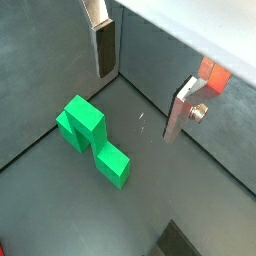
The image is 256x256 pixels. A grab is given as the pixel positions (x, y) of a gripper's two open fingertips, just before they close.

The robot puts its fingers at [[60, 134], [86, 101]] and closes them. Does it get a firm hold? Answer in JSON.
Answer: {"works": true}

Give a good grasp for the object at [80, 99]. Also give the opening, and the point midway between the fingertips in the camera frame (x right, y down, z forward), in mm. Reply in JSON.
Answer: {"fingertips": [[71, 148], [90, 101]], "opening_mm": 83, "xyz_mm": [-76, -8, 276]}

